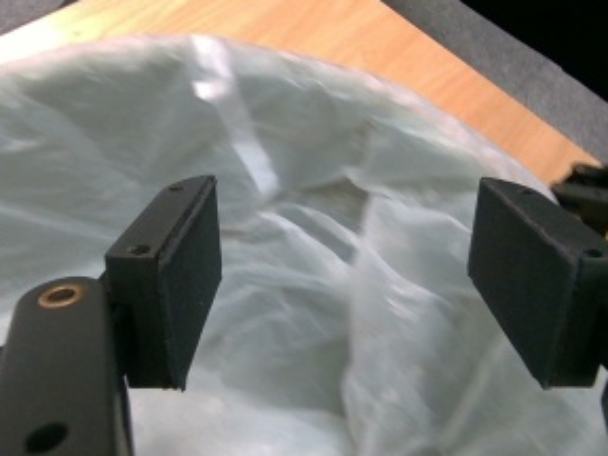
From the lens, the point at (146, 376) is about 8.0 cm away.
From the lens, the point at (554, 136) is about 42.0 cm away.
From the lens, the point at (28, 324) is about 6.7 cm away.
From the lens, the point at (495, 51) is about 121.0 cm away.
